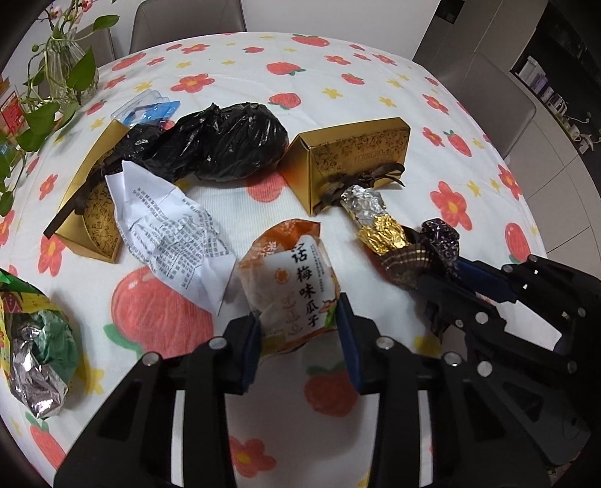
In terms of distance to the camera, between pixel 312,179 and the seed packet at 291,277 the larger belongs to pixel 312,179.
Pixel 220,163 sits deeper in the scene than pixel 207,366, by 3 in.
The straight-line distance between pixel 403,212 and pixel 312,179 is 3 in.
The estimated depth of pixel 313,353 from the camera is 5 in.
